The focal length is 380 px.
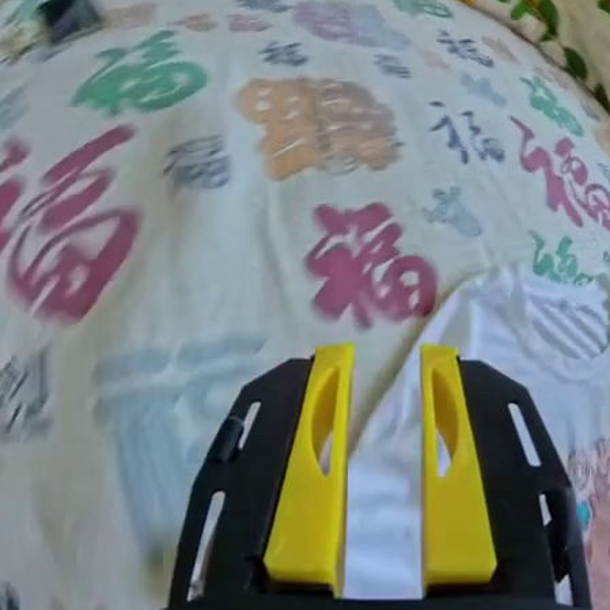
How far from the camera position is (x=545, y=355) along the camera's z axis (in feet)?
1.125

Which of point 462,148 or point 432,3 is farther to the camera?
point 432,3

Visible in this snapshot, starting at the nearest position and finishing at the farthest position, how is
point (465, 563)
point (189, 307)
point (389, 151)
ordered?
point (465, 563) < point (189, 307) < point (389, 151)

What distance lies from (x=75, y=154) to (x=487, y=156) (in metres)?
0.496

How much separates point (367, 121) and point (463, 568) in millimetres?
475

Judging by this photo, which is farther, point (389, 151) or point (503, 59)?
point (503, 59)

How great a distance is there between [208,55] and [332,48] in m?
0.182

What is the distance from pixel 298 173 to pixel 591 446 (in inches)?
16.73

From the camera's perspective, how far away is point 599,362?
1.164 feet

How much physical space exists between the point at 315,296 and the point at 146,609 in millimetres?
277

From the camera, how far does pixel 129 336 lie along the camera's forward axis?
282 mm

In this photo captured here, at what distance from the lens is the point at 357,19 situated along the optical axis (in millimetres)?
558

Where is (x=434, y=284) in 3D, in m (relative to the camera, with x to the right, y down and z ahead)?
(0.125, -0.021, 0.358)

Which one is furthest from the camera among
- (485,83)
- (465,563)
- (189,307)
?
(485,83)

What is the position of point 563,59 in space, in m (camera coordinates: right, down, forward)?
(0.612, -0.652, 0.716)

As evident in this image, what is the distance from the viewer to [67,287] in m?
0.297

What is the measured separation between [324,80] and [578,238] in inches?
16.02

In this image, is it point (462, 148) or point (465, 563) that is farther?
point (462, 148)

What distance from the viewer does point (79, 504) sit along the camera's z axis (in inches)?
9.02

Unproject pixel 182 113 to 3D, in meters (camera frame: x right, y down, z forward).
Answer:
(-0.139, -0.206, 0.387)

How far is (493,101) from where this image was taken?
1.753 ft

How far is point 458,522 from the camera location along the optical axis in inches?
2.39

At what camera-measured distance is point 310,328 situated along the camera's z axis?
1.041 ft
